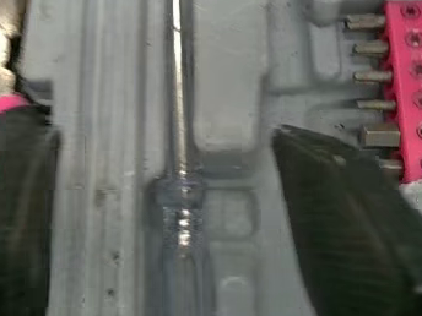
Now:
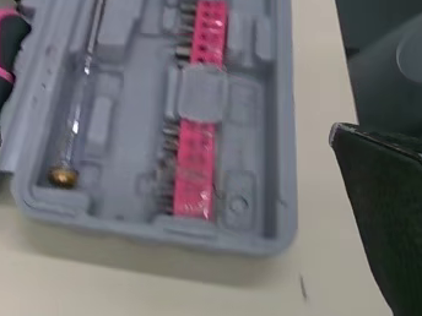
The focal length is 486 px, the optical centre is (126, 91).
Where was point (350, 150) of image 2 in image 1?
on the gripper
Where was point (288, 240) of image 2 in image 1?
out of view
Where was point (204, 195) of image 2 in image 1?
out of view
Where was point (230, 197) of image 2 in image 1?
out of view
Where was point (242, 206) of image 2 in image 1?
out of view
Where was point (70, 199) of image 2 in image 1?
out of view
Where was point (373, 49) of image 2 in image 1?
out of view
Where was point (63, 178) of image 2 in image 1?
out of view
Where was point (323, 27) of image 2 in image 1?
out of view
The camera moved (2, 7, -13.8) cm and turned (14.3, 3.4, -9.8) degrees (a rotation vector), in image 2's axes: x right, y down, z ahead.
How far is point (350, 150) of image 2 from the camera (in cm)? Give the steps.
In image 1: it moves with the camera, so can't triangulate
Depth by eye ≈ 9.5 cm
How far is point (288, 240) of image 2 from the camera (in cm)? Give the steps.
In image 1: out of view, so can't triangulate
Depth by eye ≈ 19.2 cm
